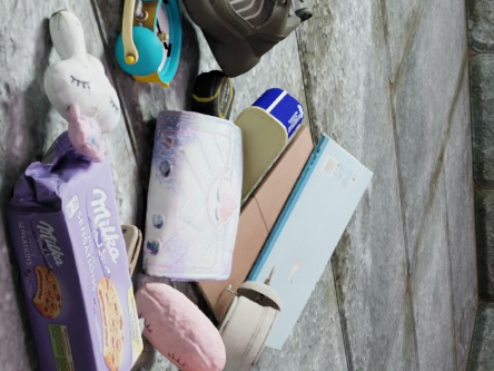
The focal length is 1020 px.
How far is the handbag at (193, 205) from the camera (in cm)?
98.6
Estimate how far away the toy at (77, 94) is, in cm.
77.3
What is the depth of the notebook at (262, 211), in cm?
113.7
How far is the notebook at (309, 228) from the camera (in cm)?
121.6
